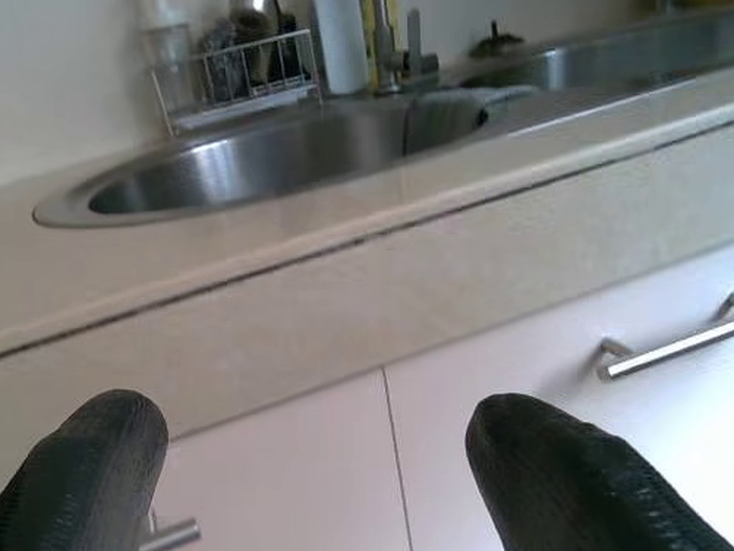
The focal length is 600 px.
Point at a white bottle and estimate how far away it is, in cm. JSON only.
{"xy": [347, 47], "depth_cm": 73.7}
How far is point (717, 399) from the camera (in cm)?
41.7
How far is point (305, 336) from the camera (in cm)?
29.2
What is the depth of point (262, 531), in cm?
34.8
